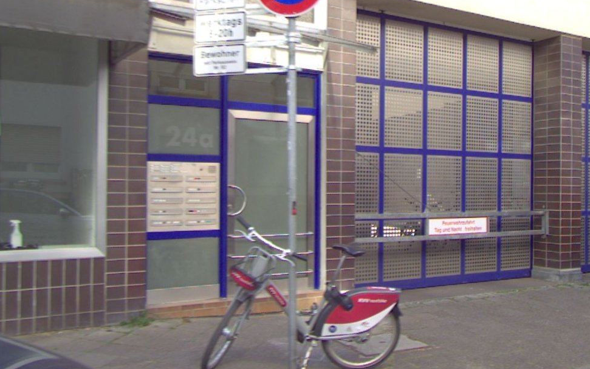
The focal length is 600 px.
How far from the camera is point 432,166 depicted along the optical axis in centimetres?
852

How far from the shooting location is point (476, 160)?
29.2ft

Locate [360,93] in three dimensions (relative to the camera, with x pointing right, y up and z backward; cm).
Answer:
(87, 115, -787)

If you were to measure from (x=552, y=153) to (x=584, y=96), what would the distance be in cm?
165

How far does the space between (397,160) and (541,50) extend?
3186mm

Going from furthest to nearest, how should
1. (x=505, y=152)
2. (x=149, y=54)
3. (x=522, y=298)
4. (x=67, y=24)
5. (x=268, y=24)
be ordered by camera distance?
(x=505, y=152) > (x=522, y=298) > (x=149, y=54) > (x=268, y=24) > (x=67, y=24)

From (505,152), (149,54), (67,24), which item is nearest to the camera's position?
(67,24)

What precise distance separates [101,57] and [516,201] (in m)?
6.60

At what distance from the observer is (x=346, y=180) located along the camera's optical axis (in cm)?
716

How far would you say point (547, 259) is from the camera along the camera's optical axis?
9199 millimetres

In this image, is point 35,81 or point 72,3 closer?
point 72,3

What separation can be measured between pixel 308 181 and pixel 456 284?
9.11ft

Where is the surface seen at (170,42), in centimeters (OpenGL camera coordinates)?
(-127, 140, -617)

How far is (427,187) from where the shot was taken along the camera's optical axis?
8500 millimetres

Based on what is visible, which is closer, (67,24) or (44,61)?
(67,24)

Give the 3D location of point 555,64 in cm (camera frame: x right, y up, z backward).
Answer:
(400, 177, -904)

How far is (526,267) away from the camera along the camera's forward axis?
944 centimetres

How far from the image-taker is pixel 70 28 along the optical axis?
447cm

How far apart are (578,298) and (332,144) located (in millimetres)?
3775

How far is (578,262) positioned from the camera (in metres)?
10.0

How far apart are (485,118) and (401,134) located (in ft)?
5.50

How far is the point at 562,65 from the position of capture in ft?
30.0

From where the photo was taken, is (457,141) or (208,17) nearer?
(208,17)
